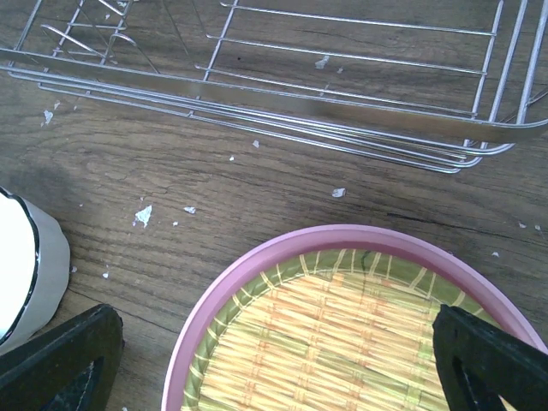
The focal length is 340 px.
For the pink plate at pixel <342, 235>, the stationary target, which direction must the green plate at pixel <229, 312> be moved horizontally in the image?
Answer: Right
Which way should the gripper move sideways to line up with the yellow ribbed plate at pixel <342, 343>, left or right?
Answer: Right
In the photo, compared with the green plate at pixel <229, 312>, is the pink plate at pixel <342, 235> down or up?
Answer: Up
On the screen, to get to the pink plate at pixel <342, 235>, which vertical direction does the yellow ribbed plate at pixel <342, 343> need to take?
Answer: Up
